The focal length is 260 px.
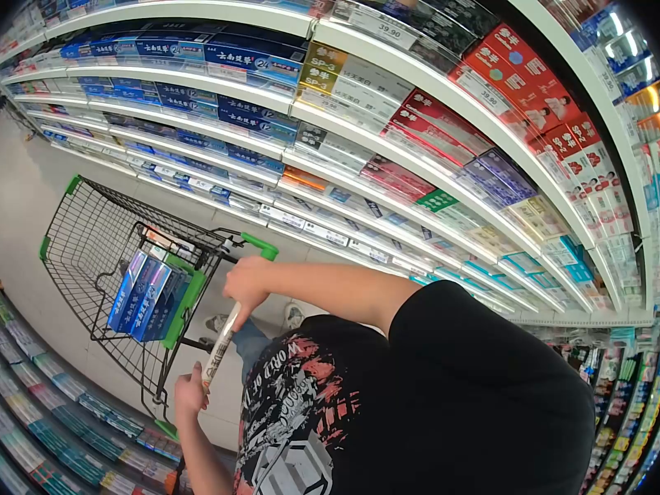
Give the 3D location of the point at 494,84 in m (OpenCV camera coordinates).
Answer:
(0.263, -0.263, 0.278)

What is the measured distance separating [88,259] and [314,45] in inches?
45.33

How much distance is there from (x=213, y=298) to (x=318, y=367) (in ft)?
3.648

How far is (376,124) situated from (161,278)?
24.47 inches

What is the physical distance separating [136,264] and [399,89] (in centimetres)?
68.6

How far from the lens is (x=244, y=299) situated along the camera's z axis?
1.520 ft

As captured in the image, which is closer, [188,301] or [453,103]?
[453,103]

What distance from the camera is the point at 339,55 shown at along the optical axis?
350mm

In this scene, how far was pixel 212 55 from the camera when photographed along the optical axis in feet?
1.240

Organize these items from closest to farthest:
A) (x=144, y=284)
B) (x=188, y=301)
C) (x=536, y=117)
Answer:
1. (x=536, y=117)
2. (x=144, y=284)
3. (x=188, y=301)

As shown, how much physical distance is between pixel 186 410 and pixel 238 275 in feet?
1.000

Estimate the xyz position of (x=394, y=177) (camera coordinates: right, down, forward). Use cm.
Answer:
(17.7, -19.3, 66.8)

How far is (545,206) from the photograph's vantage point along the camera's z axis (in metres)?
0.490

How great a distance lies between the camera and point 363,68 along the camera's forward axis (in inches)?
14.33

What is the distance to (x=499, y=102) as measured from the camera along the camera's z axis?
0.996ft

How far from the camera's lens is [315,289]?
413 mm

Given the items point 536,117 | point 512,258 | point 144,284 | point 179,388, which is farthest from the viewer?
point 512,258

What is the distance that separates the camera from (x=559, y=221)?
49.7 centimetres

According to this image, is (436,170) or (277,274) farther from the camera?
(436,170)

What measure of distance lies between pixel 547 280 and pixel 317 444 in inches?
46.39

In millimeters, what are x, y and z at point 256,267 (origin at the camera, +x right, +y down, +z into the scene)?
(-141, 38, 476)

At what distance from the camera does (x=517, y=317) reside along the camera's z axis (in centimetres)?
135.0
